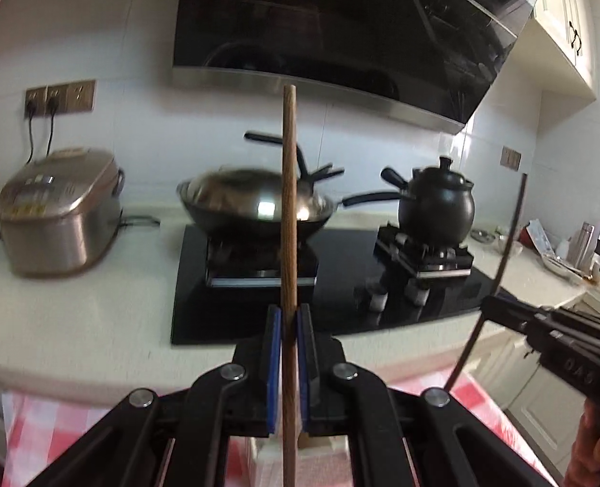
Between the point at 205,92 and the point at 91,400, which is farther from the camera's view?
the point at 205,92

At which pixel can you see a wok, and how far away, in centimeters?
[252, 205], 46.0 centimeters

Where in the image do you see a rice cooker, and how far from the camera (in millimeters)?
(60, 214), 382 millimeters

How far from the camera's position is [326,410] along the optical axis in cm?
6.8

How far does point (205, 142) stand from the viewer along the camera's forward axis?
762 mm

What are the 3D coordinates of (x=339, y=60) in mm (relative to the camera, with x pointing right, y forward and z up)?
(102, 628, 451)

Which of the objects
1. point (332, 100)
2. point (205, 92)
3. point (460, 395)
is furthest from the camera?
point (332, 100)

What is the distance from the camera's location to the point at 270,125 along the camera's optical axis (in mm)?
793

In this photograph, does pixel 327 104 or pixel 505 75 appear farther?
pixel 505 75

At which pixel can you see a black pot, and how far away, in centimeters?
(437, 202), 65.4 centimeters

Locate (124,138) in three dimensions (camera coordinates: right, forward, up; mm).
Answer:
(-486, 682, 293)

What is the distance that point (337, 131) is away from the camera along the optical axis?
0.856m

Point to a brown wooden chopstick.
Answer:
[289,195]

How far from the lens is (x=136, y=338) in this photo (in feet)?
1.200

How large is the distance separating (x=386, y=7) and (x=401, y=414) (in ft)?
2.535

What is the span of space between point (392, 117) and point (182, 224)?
734 mm

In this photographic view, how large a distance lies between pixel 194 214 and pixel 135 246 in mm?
255

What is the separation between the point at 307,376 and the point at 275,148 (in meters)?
0.814

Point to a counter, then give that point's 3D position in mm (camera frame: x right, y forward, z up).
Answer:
(51, 310), at (-417, 357, -115)

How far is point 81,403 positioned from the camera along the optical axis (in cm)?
30.8

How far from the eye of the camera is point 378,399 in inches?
2.61

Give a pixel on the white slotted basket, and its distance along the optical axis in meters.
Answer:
(271, 459), 0.205 meters

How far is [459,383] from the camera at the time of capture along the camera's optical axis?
479mm
